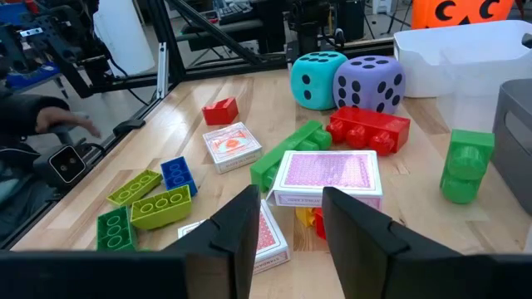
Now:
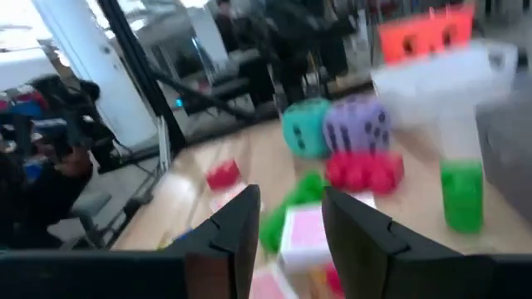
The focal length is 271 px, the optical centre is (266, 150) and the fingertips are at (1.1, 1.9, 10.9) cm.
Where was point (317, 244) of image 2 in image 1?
[310, 187]
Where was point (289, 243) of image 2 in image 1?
[282, 183]
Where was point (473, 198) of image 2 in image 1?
[475, 173]
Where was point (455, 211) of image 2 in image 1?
[453, 182]
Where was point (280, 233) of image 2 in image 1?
[274, 173]
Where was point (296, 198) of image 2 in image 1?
[293, 146]
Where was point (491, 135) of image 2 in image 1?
[513, 117]
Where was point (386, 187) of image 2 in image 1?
[386, 149]
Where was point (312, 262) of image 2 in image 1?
[301, 205]
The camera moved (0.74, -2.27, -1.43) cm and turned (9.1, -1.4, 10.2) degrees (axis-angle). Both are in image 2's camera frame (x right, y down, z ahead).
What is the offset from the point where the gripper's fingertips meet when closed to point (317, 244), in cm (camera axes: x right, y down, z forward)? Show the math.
Match in image 1: (310, 187)
Lens distortion: small
Without the rotation = (310, 187) rotated by (-9.1, 1.4, -10.2) degrees = (328, 223)
Shift in y = 223 - 244 = -21 px
Pixels from centre = 223 - 150 = 73 px
Depth = (focal length × move down - pixels from centre × move ahead) / shift = (271 × (-2.27) - 73 × (-1.43)) / (-21) = (-615.17 - (-104.39)) / (-21) = -510.78 / (-21) = 24.3 cm
Right of the camera = (x - centre x) × depth / focal length = (317 - 266) × 24.3 / 271 = 4.6 cm
Down from the camera = (y - centre y) × depth / focal length = (244 - 150) × 24.3 / 271 = 8.4 cm
From the fingertips = (right, down, depth) - fingertips = (4.6, 8.4, 24.3) - (1.1, 1.9, 10.9) = (3.5, 6.5, 13.4) cm
Between the fingers? no
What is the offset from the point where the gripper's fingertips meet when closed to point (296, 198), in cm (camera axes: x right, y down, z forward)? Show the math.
Match in image 1: (293, 146)
Lens distortion: small, but the shift is too small to rely on once the turn is undone
Estimated depth ≈ 34.2 cm
Right of the camera = (x - centre x) × depth / focal length = (296 - 266) × 34.2 / 271 = 3.8 cm
Down from the camera = (y - centre y) × depth / focal length = (198 - 150) × 34.2 / 271 = 6.1 cm
From the fingertips = (right, down, depth) - fingertips = (3.8, 6.1, 34.2) - (1.1, 1.9, 10.9) = (2.7, 4.2, 23.3) cm
Between the fingers? no
